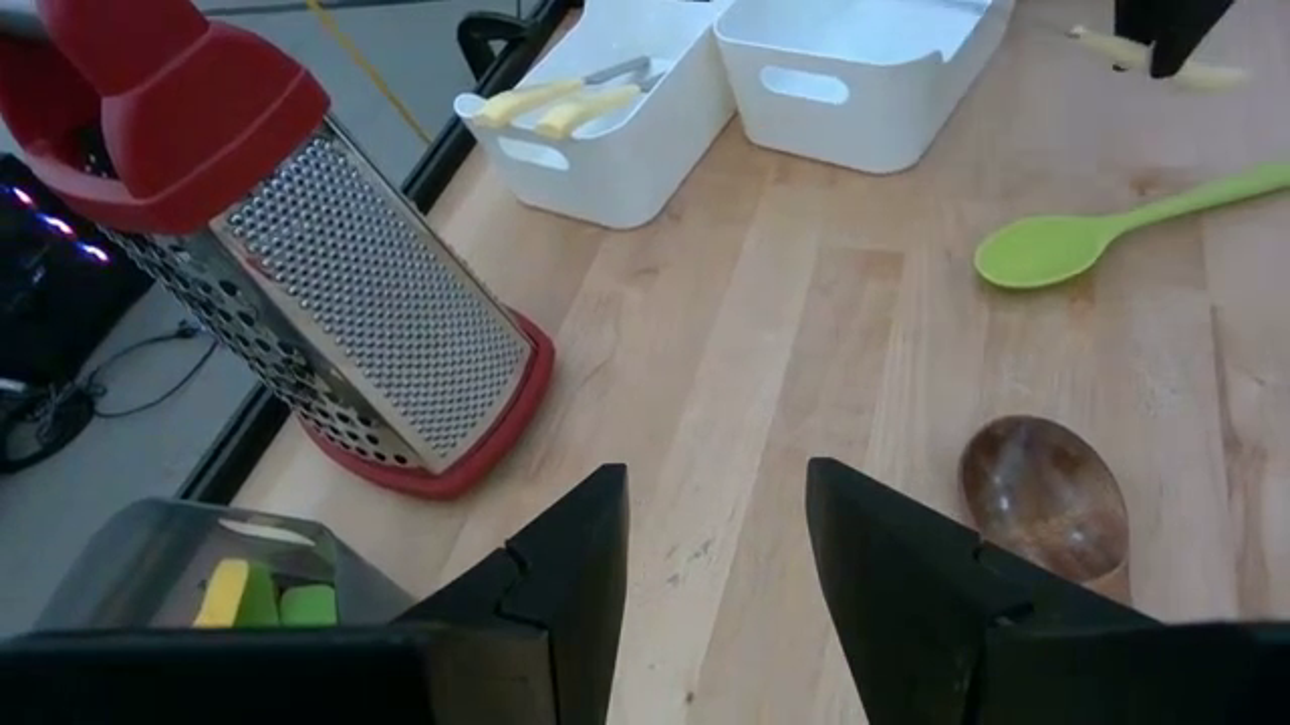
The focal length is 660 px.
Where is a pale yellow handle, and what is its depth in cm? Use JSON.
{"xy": [517, 101], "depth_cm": 39.2}
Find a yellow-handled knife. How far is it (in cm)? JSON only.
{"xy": [589, 107], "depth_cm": 38.2}
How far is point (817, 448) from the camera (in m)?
0.315
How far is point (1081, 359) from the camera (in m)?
0.307
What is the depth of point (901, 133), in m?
0.373
